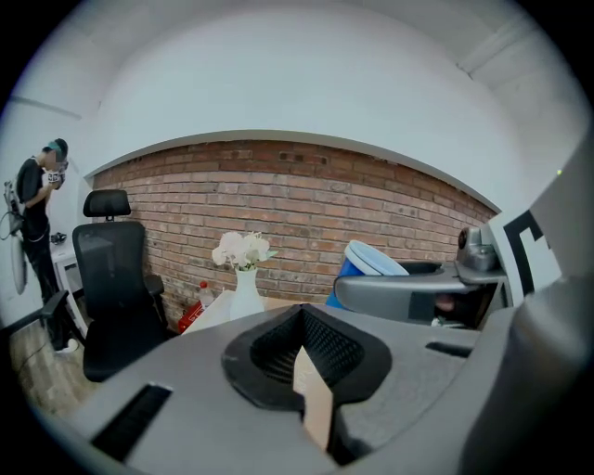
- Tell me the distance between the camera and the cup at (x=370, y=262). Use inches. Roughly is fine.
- 4 in
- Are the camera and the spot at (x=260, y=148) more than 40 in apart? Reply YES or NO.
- NO
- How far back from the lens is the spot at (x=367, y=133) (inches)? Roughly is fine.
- 18 in
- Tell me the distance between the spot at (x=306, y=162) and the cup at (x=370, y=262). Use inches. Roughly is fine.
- 25 in
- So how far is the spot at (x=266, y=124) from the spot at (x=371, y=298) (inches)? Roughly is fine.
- 25 in
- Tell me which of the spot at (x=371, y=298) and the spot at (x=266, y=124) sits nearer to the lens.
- The spot at (x=371, y=298)
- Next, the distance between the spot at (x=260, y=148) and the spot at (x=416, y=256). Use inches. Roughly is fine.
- 41 in
